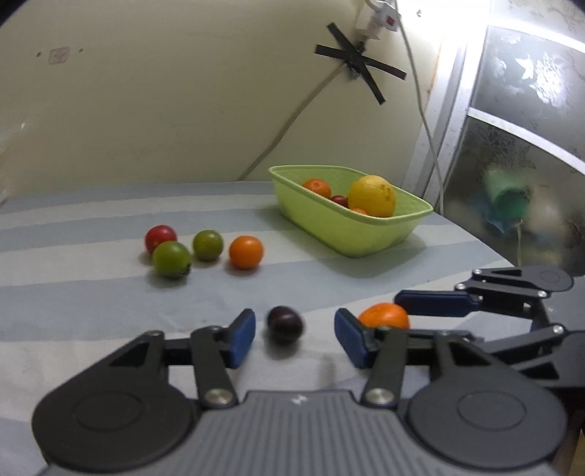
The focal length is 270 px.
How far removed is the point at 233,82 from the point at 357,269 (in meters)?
0.339

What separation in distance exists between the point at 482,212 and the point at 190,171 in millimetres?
644

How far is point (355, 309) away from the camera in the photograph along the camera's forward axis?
217mm

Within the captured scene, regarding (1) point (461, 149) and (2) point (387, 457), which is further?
(1) point (461, 149)

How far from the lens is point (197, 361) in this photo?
77mm

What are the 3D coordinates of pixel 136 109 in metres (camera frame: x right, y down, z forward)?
(-0.240, -0.210, 0.311)

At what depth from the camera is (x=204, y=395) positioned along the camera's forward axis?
0.059m

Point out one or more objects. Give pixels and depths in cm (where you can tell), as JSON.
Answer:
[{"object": "dark purple plum", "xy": [285, 324], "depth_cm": 16.0}, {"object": "lime green basket", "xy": [369, 234], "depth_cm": 26.0}, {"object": "orange tomato", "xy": [246, 252], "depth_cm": 22.3}, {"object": "yellow lemon", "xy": [371, 196], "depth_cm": 32.1}, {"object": "red tomato", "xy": [160, 236], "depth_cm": 20.9}, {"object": "taped cable", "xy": [358, 66]}]

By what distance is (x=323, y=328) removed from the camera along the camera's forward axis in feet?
0.634

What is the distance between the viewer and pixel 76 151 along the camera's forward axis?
11.39 inches

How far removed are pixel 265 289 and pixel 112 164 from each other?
0.330 meters

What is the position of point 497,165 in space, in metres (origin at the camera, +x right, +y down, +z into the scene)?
(0.464, -0.201, 0.490)

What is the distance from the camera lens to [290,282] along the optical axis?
23.3cm

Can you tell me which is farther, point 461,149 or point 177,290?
point 461,149

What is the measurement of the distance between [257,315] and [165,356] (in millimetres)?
108

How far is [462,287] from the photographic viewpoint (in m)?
0.164

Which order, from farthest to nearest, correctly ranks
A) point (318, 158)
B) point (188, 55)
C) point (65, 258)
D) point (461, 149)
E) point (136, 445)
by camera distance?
point (461, 149)
point (318, 158)
point (188, 55)
point (65, 258)
point (136, 445)

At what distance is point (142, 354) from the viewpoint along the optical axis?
8.0 centimetres
